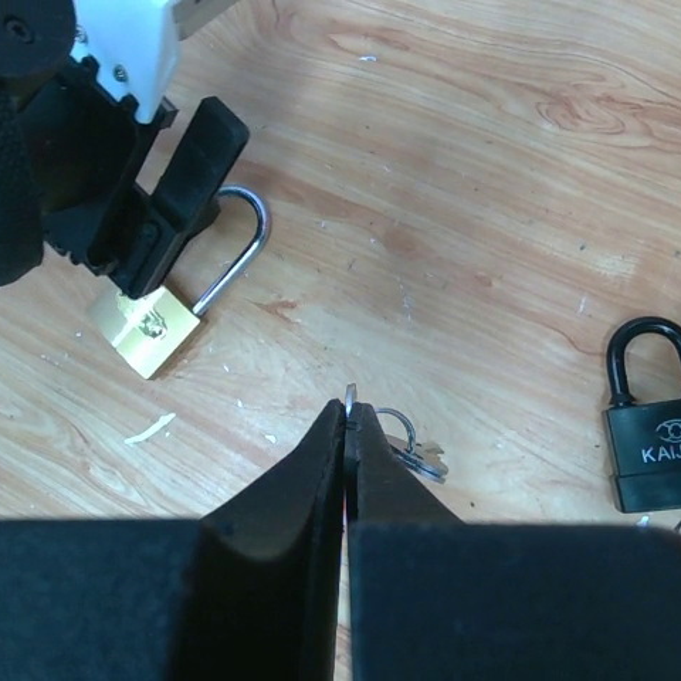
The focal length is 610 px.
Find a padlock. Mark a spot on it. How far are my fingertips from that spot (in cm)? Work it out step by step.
Where the fingertips would meet: pixel (351, 417), depth ≈ 14.9 cm
Padlock: pixel (671, 439), depth ≈ 27.2 cm
Forward = object depth - fingertip depth = 27.2 - 14.9 = 12.3 cm
Right of the fingertips ≈ 13.8 cm
Down from the fingertips ≈ 2.6 cm
Distance = sqrt(forward^2 + right^2 + down^2) = sqrt(12.3^2 + 13.8^2 + 2.6^2) = 18.7 cm
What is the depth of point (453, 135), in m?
0.330
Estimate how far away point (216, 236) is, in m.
0.348
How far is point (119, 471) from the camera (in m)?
0.344
